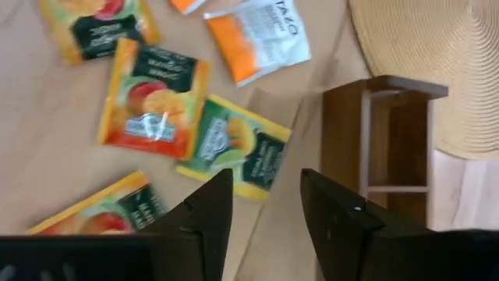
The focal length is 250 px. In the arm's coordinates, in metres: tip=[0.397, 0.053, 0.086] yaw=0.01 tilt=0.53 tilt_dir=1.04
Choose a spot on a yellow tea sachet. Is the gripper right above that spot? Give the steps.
Yellow tea sachet: pixel (89, 23)
Spot straight below the gripper: (226, 174)
Offset right in the image ≈ -0.099 m
Offset up in the image ≈ 0.104 m
Image right, in the arm's axes = (cos(yaw), sin(yaw)) = (cos(0.01), sin(0.01)) = (1.000, 0.010)
Image up, in the arm's axes = (-sin(yaw), cos(yaw)) = (-0.010, 1.000)
Move = offset right · image right + offset up · image up = -0.099 · (1.000, 0.010) + 0.104 · (-0.010, 1.000) = (-0.100, 0.103) m
Target = tip + move = (0.397, 0.053) + (-0.100, 0.103) = (0.297, 0.156) m
Distance to move = √((-0.100)² + 0.103²) = 0.144 m
Lined up (within 0.02 m)? 0.144 ≥ 0.02, so no
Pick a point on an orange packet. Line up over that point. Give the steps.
Orange packet: pixel (157, 94)
Spot straight below the gripper: (226, 174)
Offset right in the image ≈ -0.053 m
Offset up in the image ≈ 0.059 m
Image right, in the arm's axes = (cos(yaw), sin(yaw)) = (cos(0.01), sin(0.01)) = (1.000, 0.010)
Image up, in the arm's axes = (-sin(yaw), cos(yaw)) = (-0.010, 1.000)
Move = offset right · image right + offset up · image up = -0.053 · (1.000, 0.010) + 0.059 · (-0.010, 1.000) = (-0.054, 0.058) m
Target = tip + move = (0.397, 0.053) + (-0.054, 0.058) = (0.343, 0.111) m
Distance to move = √((-0.054)² + 0.058²) = 0.079 m
Lined up to begin with (within 0.02 m)? 0.079 ≥ 0.02, so no
